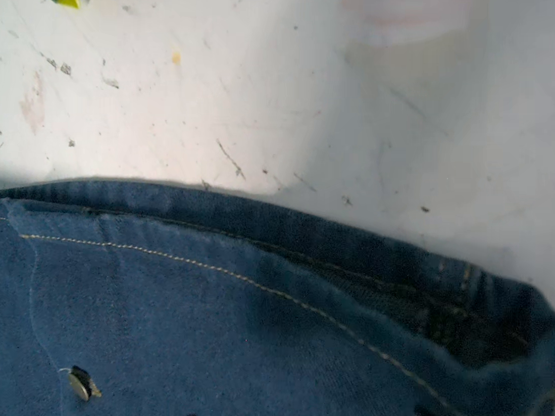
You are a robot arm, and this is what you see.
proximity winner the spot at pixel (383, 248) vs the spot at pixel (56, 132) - The spot at pixel (383, 248).
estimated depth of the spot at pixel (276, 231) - 11.7 cm.
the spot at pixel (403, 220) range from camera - 9.6 cm.
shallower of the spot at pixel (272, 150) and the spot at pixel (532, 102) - The spot at pixel (532, 102).
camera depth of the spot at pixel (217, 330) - 12.8 cm.
